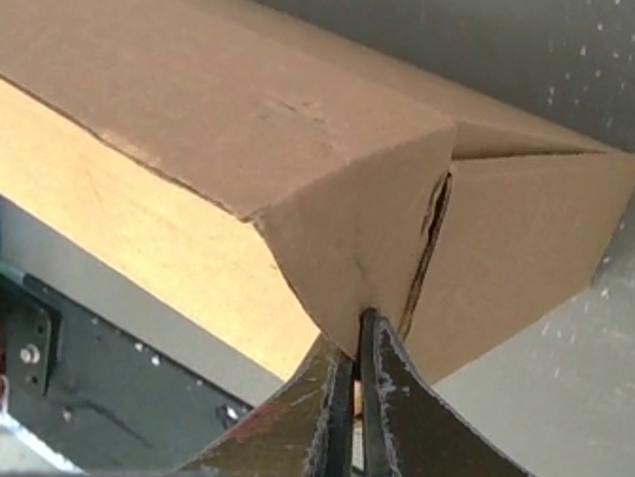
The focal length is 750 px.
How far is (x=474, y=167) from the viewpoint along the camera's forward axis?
0.163m

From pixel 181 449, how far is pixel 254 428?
0.407 metres

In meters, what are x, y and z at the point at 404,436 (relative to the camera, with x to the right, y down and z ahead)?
(0.010, 0.023, 0.087)

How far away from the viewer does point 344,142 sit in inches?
5.42

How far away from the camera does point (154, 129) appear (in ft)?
0.456

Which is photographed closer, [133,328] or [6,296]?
[133,328]

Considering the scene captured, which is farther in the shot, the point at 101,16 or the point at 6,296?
the point at 6,296

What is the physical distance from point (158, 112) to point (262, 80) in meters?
0.028

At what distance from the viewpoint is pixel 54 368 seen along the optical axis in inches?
21.48

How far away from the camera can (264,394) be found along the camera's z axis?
0.435 m

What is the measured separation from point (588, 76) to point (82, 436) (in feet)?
1.364

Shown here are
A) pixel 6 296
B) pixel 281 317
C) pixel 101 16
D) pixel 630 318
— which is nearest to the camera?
pixel 281 317

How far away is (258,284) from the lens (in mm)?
170

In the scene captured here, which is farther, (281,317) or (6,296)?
(6,296)

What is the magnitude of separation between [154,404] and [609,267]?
30.5 centimetres

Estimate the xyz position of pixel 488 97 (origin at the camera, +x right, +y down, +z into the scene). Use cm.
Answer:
(7.4, -6.1, 31.7)

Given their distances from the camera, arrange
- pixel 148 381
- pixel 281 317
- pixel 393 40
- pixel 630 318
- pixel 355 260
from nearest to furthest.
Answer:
pixel 355 260
pixel 281 317
pixel 630 318
pixel 393 40
pixel 148 381

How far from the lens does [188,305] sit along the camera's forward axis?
0.186 meters

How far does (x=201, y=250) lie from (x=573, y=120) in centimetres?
19.2

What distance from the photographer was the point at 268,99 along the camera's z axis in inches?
6.06

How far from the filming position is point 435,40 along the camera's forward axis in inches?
13.35

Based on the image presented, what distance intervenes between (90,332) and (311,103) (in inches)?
16.01

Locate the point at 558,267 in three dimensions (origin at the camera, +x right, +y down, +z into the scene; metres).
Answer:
(0.082, 0.010, 0.246)
